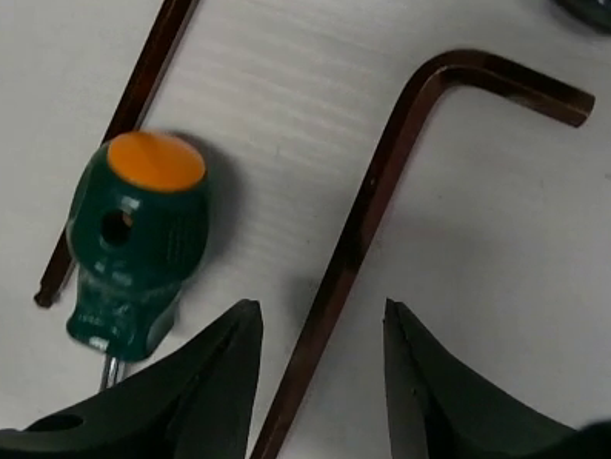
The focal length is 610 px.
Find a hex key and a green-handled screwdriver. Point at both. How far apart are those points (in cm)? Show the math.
Hex key: at (494, 74), depth ≈ 13.6 cm
Green-handled screwdriver: at (139, 213), depth ≈ 13.2 cm
Offset across the image ≈ 8.5 cm
Depth offset = 13.6 - 13.2 = 0.4 cm
Distance = √(offset across the image² + depth offset²) = √(8.5² + 0.4²) = 8.5 cm
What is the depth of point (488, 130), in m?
0.14
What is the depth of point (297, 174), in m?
0.15
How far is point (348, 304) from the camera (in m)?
0.17
